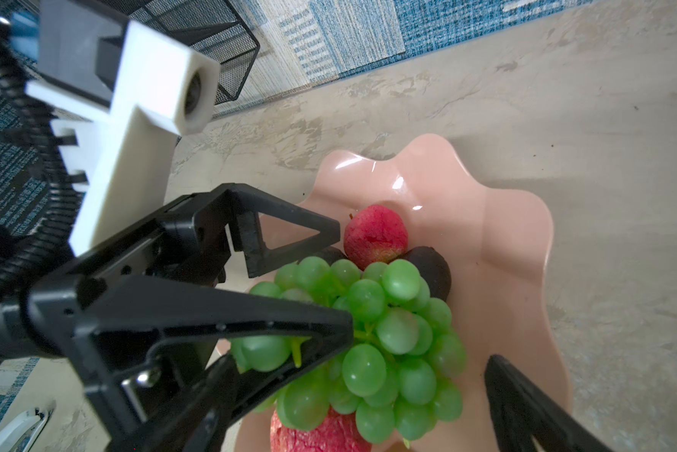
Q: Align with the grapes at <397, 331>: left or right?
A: My answer: right.
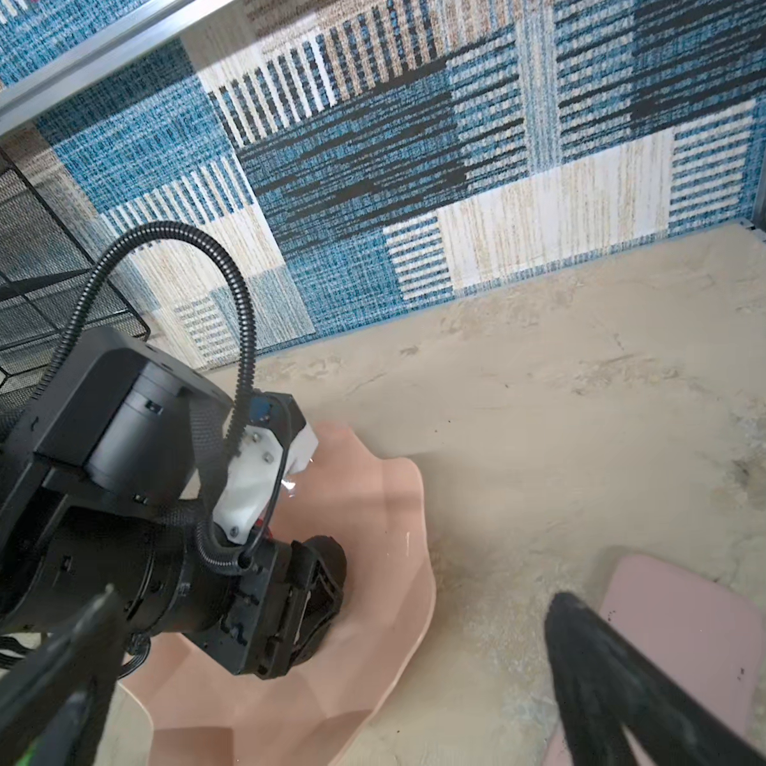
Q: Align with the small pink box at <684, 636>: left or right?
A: My answer: right.
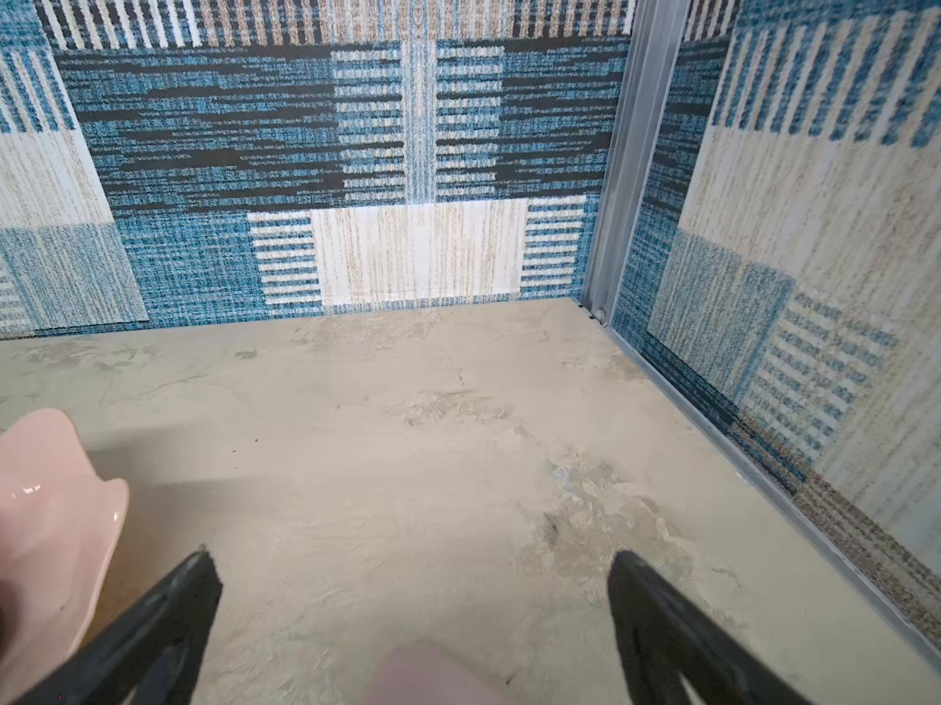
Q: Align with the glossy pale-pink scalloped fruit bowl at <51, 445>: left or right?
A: My answer: left.
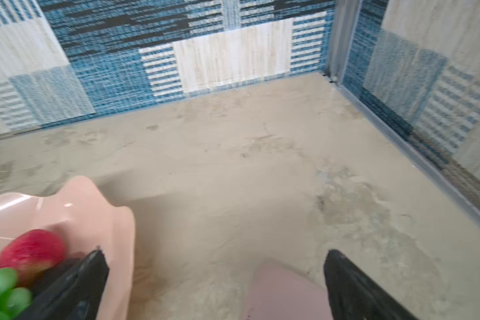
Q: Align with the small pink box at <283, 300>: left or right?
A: My answer: right.
